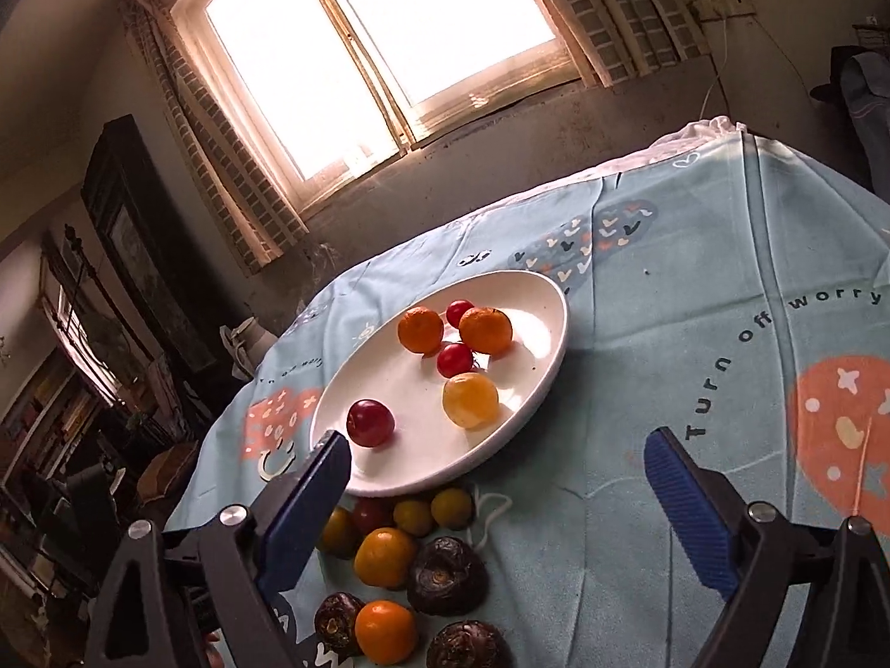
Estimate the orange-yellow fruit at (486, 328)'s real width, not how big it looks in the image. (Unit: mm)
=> About 45 millimetres
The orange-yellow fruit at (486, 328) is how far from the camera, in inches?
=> About 12.4 inches
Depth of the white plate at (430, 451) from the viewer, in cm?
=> About 27.6 centimetres
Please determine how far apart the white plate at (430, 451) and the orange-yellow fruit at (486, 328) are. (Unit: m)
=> About 0.107 metres
